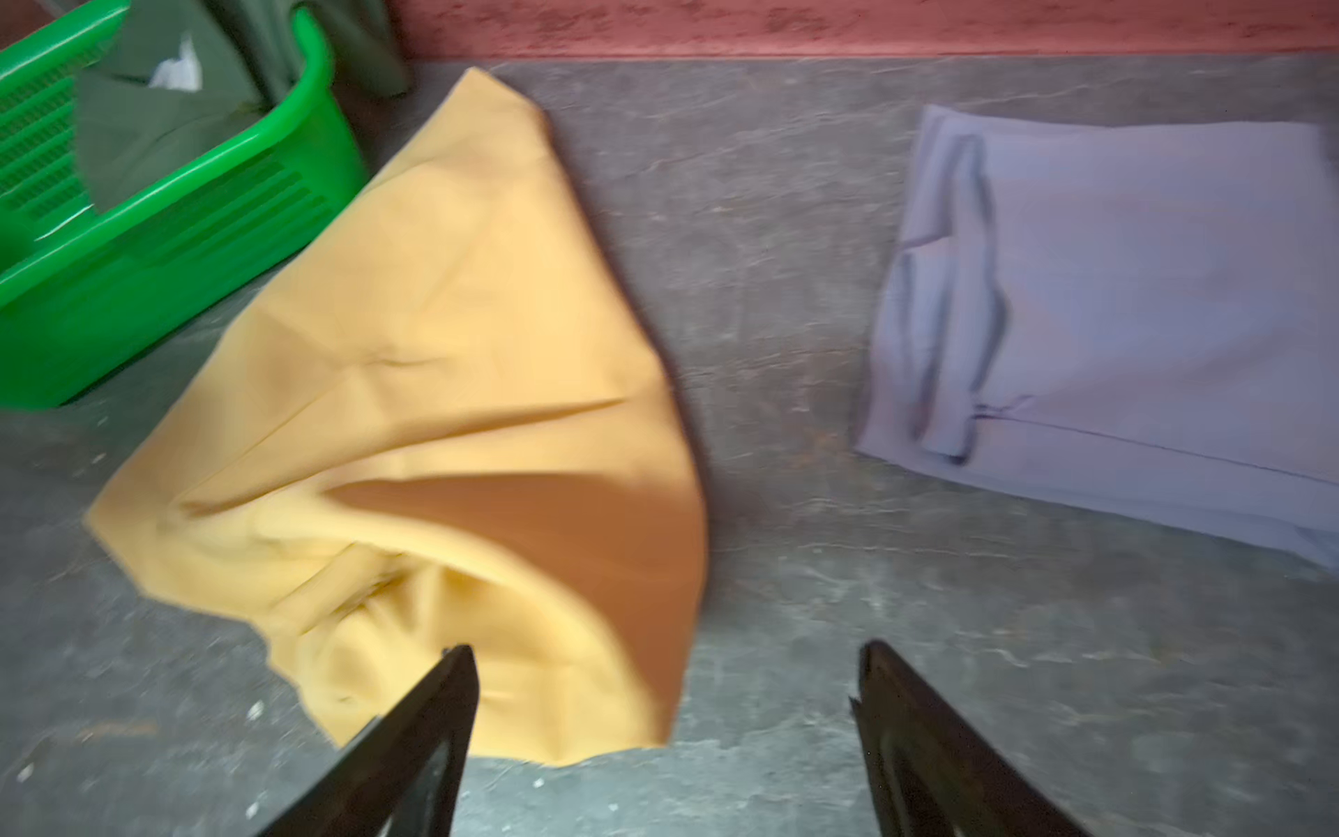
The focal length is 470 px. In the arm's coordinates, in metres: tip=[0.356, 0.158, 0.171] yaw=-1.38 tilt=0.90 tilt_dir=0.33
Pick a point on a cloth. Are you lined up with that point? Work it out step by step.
Cloth: at (411, 478)
Spot straight below the gripper: (720, 654)
Offset right in the image ≈ -0.145 m
Offset up in the image ≈ 0.074 m
Image right, in the arm's axes = (cos(yaw), sin(yaw)) = (cos(-1.38), sin(-1.38)) = (0.190, -0.982)
Image up, in the arm's axes = (-sin(yaw), cos(yaw)) = (0.982, 0.190)
Move = offset right × image right + offset up × image up = -0.145 × (0.190, -0.982) + 0.074 × (0.982, 0.190) = (0.045, 0.156) m
Target = tip + move = (0.356, 0.158) + (0.045, 0.156) = (0.401, 0.314) m
Distance to move = √(0.045² + 0.156²) = 0.162 m
Lined up (within 0.02 m)? 0.162 ≥ 0.02, so no
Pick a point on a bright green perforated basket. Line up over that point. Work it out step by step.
Bright green perforated basket: at (206, 216)
Spot straight below the gripper: (720, 654)
Offset right in the image ≈ -0.326 m
Offset up in the image ≈ 0.244 m
Image right, in the arm's axes = (cos(yaw), sin(yaw)) = (cos(-1.38), sin(-1.38)) = (0.190, -0.982)
Image up, in the arm's axes = (-sin(yaw), cos(yaw)) = (0.982, 0.190)
Move = offset right × image right + offset up × image up = -0.326 × (0.190, -0.982) + 0.244 × (0.982, 0.190) = (0.178, 0.366) m
Target = tip + move = (0.356, 0.158) + (0.178, 0.366) = (0.534, 0.524) m
Distance to move = √(0.178² + 0.366²) = 0.407 m
Already lined up (within 0.02 m)? 0.407 ≥ 0.02, so no
